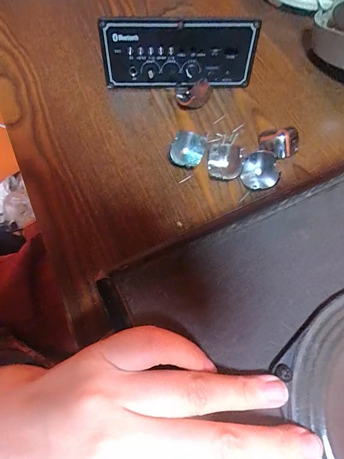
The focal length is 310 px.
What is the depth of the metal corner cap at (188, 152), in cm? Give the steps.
Edges: (193, 131), (179, 166)
Physical span ≈ 3.4 cm
Span in the image = √((193 - 179)² + (166 - 131)²) = 38 px
Distance from the camera = focal length · physical span / span in the image = 310 · 3.4 / 38 = 27.7 cm
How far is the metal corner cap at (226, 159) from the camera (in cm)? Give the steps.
Edges: (224, 143), (224, 180)
Physical span ≈ 3.4 cm
Span in the image = 180 - 143 = 37 px
Distance from the camera = focal length · physical span / span in the image = 310 · 3.4 / 37 = 28.5 cm
